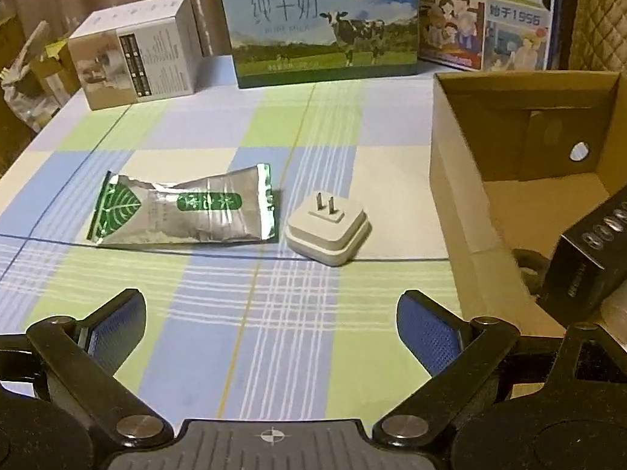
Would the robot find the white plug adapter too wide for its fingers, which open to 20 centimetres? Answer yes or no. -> No
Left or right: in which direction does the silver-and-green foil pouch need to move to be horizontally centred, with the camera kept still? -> Right
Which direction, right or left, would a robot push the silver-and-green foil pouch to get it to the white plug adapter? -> Right
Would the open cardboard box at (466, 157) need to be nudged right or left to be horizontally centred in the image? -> Left
